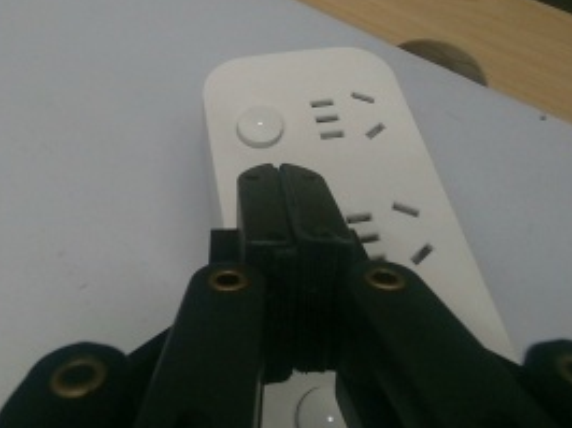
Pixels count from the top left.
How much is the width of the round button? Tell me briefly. For the round button, the width is 0.6 inches.
